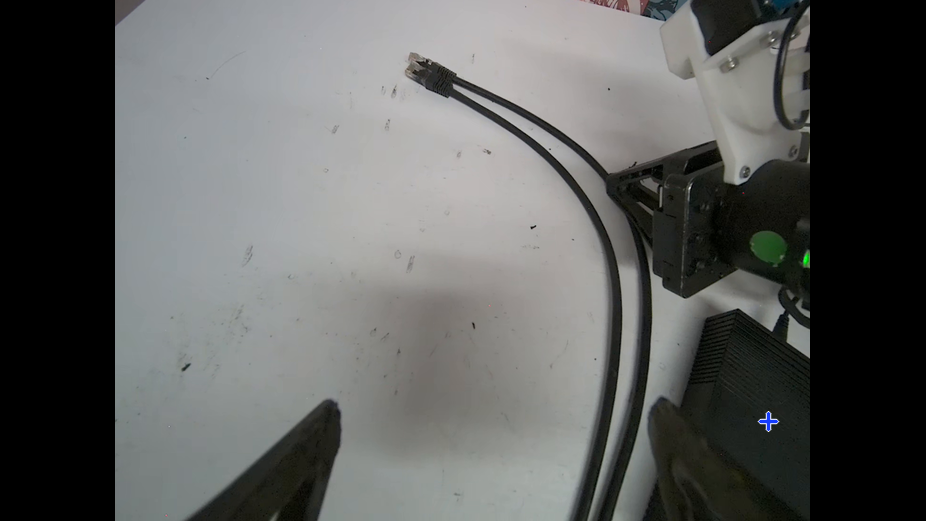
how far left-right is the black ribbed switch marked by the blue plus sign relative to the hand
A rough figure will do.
My estimate is 0.15m to the right.
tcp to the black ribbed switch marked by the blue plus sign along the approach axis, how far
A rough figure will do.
0.05m ahead.
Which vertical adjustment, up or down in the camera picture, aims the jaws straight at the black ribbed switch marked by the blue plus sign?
Shift down, then it points at the black ribbed switch marked by the blue plus sign.
